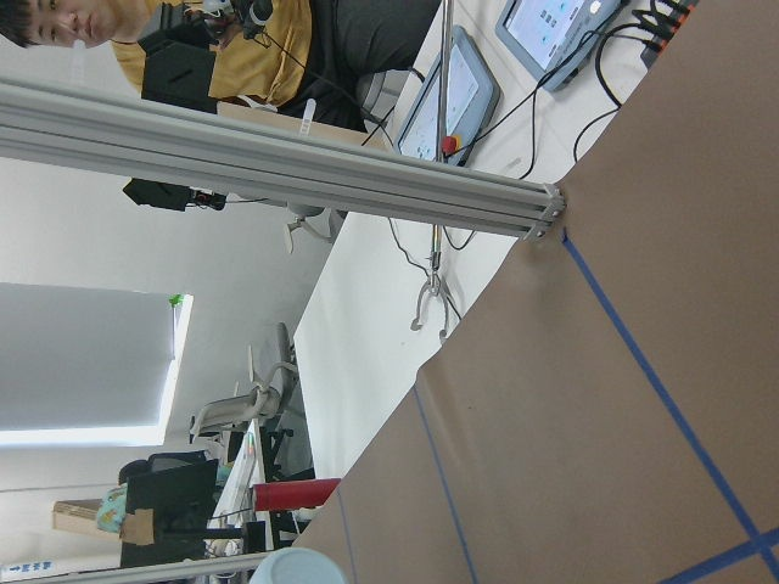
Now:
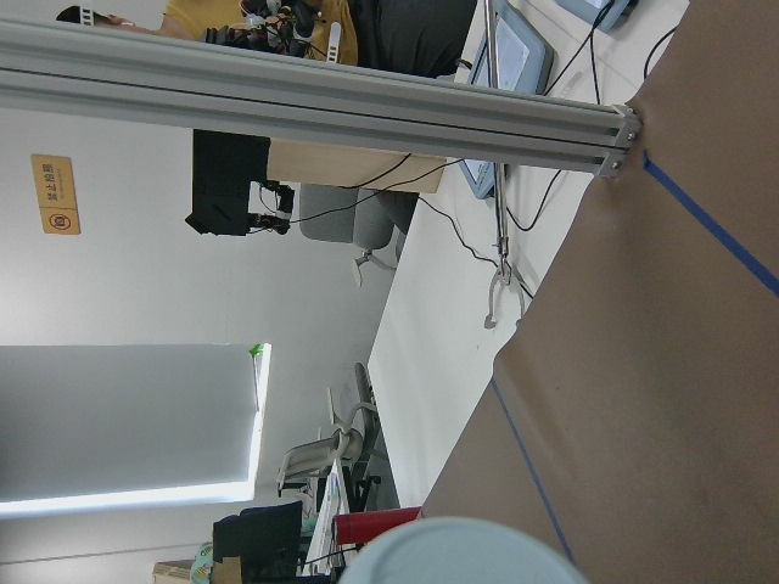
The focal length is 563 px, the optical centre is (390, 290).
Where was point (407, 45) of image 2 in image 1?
[362, 36]
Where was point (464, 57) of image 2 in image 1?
[417, 67]
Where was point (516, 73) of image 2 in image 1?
[464, 103]
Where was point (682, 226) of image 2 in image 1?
[586, 301]
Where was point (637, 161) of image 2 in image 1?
[557, 234]
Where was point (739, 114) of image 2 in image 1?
[641, 223]
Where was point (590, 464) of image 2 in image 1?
[490, 477]
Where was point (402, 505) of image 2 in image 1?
[317, 474]
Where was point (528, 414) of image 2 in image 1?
[443, 424]
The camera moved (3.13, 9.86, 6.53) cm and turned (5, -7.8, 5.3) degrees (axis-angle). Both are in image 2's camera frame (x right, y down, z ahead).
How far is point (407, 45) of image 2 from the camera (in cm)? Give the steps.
Same point in image 1: (362, 36)
Lens distortion: small
With the camera's turn undone = (362, 36) rotated by (-5, 7.8, -5.3) degrees = (418, 93)
Disparity in y = 93 − 45 = 48 px
Pixels from centre = 93 − 290 = -197 px
Depth = (focal length × move down − pixels from centre × move ahead) / disparity = (563 × 9.86 − (-197) × 6.53) / 48 = (5551.18 − (-1286.41)) / 48 = 6837.59 / 48 = 142.4 cm
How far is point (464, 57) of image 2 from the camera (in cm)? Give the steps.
Same point in image 1: (417, 67)
Lens distortion: small
With the camera's turn undone = (417, 67) rotated by (-5, 7.8, -5.3) degrees = (474, 115)
Disparity in y = 115 − 57 = 58 px
Pixels from centre = 115 − 290 = -175 px
Depth = (focal length × move down − pixels from centre × move ahead) / disparity = (563 × 9.86 − (-175) × 6.53) / 58 = (5551.18 − (-1142.75)) / 58 = 6693.93 / 58 = 115.4 cm
